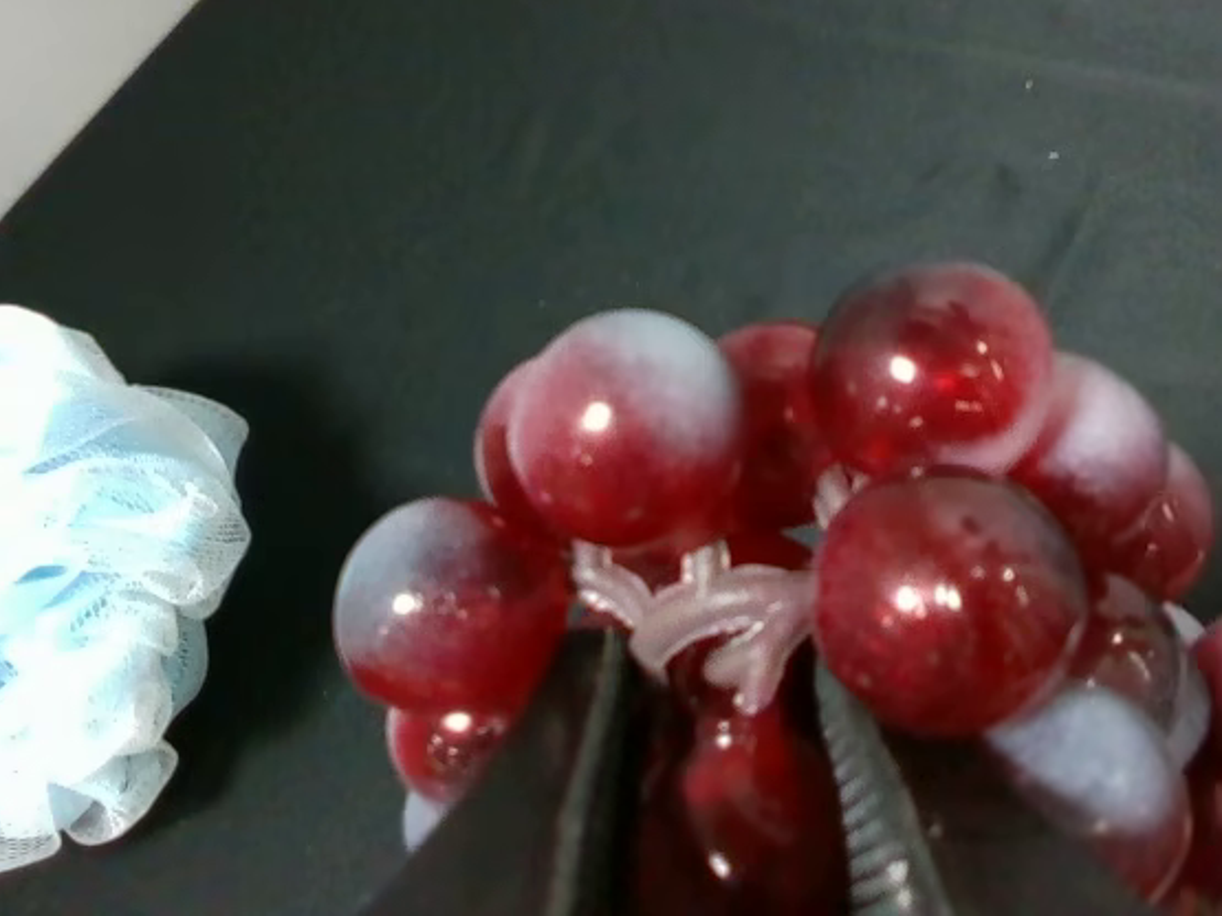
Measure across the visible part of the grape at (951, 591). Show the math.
Real span ~ 1.8 cm
Edge pixels: (951, 478), (951, 736)
Span in the image = 736 - 478 = 258 px
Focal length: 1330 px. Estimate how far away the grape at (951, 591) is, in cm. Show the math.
Depth = focal length * real span / span in the image = 1330 * 1.8 / 258 = 9.3 cm
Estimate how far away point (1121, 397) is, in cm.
11.5
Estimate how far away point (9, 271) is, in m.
0.48
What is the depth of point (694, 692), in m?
0.10
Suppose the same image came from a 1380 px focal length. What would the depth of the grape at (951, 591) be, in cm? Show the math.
Depth = focal length * real span / span in the image = 1380 * 1.8 / 258 = 9.6 cm
